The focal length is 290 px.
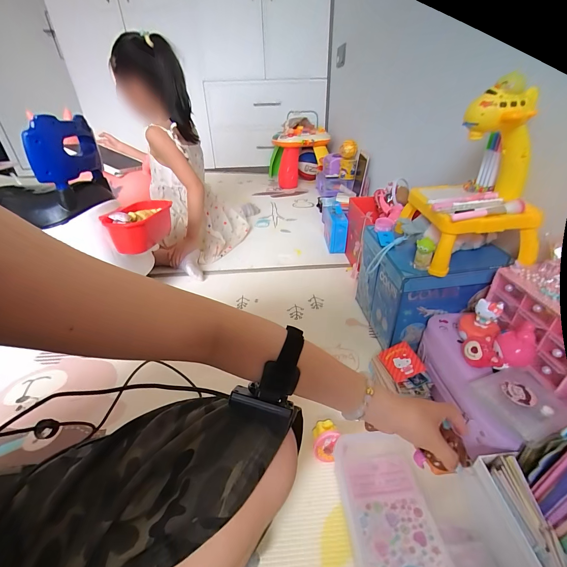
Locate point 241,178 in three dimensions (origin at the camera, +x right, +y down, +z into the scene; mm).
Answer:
(-326, -821, 2232)

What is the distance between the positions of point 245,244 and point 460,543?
1.027m

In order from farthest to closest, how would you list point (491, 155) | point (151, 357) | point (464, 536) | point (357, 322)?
point (357, 322) → point (491, 155) → point (464, 536) → point (151, 357)

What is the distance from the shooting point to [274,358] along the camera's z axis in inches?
11.09

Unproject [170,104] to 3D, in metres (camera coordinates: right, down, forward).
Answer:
(-0.395, -0.625, 1.001)

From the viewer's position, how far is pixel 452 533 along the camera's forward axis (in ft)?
1.226

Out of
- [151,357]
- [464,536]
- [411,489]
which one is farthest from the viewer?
[411,489]

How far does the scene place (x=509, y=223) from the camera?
46.8 centimetres

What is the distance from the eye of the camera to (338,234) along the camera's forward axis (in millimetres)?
1043

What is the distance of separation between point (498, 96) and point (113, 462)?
2.295 ft

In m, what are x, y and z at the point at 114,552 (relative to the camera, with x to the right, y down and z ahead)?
(-0.141, 0.225, 0.240)

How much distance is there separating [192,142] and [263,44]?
4.091 feet

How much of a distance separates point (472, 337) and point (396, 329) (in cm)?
14.1

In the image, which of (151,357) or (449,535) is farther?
(449,535)

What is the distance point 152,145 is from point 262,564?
3.621 feet

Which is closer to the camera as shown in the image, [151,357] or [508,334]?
[151,357]

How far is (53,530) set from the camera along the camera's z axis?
0.877 feet

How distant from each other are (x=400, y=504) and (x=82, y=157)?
0.928m

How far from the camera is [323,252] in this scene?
110.3 cm

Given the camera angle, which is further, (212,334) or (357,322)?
(357,322)

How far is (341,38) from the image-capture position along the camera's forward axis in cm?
129.7

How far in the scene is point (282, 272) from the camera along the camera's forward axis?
100.4 centimetres

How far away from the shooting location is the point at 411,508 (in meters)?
0.396
